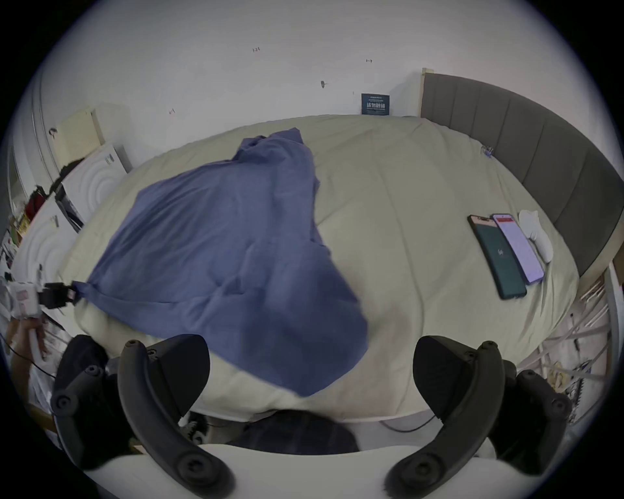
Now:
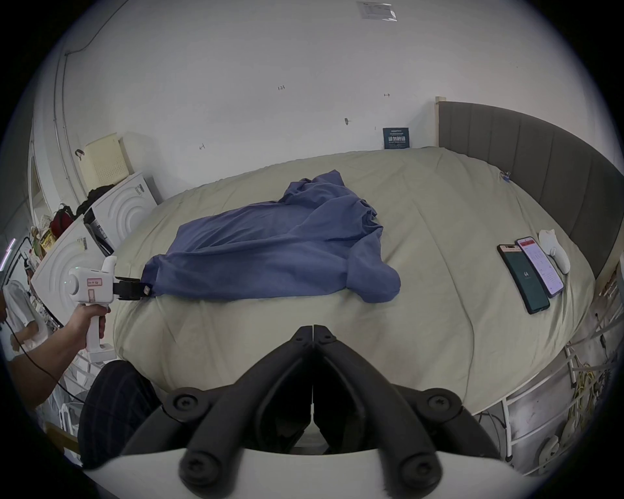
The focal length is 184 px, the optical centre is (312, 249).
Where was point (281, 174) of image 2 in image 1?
[245, 135]
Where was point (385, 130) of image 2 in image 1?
[364, 95]
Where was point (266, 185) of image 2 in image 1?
[227, 145]
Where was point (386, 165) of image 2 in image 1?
[356, 127]
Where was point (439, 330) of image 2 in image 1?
[378, 303]
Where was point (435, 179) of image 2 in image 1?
[406, 143]
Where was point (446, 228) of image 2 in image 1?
[407, 190]
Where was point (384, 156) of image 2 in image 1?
[358, 119]
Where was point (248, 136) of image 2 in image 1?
[219, 99]
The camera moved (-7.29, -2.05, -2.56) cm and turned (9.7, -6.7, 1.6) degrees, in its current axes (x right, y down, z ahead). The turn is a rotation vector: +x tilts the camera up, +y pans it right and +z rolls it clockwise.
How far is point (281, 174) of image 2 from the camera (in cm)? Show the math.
Same point in image 1: (245, 135)
Lens distortion: too large to triangulate
Depth by eye ≈ 79.7 cm
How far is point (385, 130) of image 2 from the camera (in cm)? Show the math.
Same point in image 1: (364, 95)
Lens distortion: too large to triangulate
Depth by eye ≈ 92.9 cm
